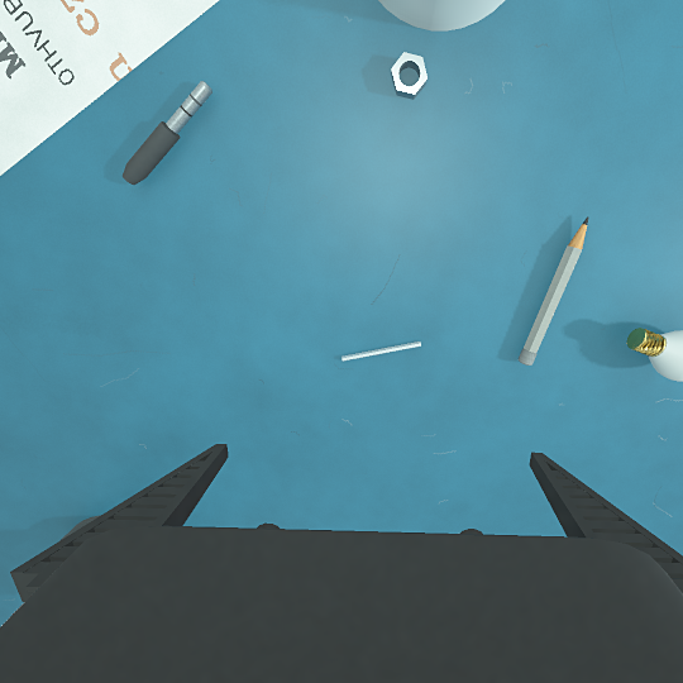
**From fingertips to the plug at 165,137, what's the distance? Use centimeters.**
19.4

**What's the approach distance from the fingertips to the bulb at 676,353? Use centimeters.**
9.5

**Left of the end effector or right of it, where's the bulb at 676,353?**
right

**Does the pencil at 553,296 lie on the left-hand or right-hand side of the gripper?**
right

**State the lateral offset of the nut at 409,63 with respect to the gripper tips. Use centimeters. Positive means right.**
1.2

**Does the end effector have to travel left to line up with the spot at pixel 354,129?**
Yes

